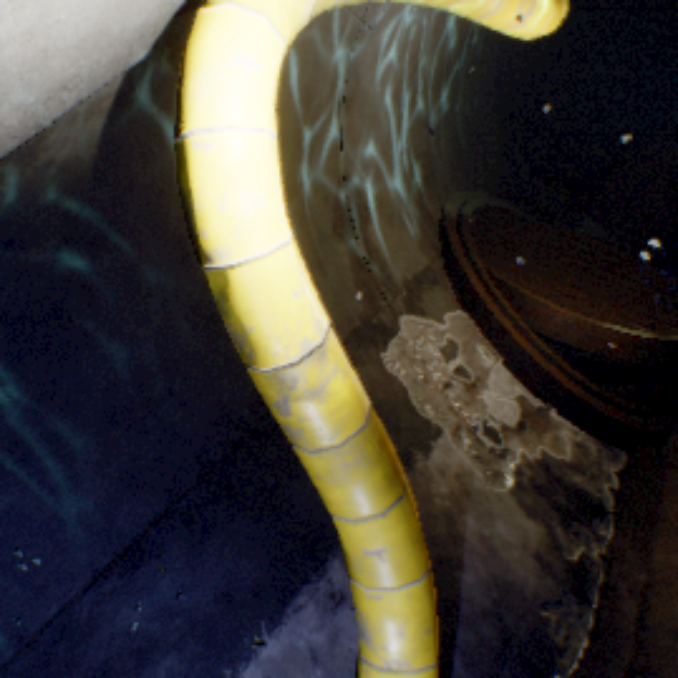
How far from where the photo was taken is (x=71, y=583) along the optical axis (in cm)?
445

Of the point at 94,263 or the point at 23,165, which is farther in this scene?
the point at 94,263

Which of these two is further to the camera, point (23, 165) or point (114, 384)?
point (114, 384)

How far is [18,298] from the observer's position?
3903 millimetres

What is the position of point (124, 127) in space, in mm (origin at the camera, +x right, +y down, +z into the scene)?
(-1083, -1054, 3926)

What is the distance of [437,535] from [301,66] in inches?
124

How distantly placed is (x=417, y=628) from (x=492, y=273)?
417 cm

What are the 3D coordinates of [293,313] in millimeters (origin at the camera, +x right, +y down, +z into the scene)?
(-209, -104, 3403)

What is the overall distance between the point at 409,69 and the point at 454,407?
306 centimetres

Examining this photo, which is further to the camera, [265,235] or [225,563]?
[225,563]

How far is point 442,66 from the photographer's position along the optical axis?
8.23 m

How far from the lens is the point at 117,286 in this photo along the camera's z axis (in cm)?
432

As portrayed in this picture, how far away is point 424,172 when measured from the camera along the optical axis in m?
8.02

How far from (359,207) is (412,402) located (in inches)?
64.6

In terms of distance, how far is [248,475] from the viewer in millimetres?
4866

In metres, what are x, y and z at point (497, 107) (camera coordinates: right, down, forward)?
(1.94, -2.94, 10.70)

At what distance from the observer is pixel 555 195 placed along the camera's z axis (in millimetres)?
11439

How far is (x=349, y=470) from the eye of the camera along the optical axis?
3.80m

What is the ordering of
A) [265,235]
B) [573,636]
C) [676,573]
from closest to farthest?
[265,235] < [573,636] < [676,573]

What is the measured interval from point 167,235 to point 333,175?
6.44 feet

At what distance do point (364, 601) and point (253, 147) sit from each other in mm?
2369

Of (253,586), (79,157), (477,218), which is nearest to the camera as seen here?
(79,157)

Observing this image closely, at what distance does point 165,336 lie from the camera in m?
4.60
